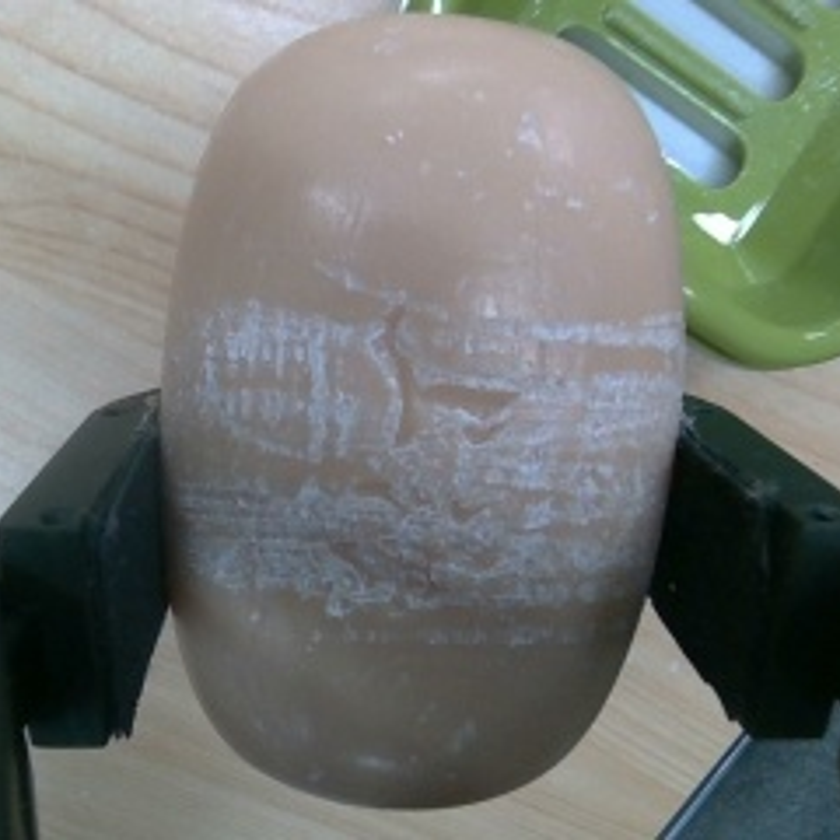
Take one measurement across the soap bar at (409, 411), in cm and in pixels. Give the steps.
Physical size ≈ 5.5 cm
Opposite edges: (162, 411), (680, 411)
Apparent size = 680 - 162 = 518 px
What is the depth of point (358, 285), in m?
0.069
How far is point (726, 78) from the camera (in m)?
0.137
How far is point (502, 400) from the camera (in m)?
0.070
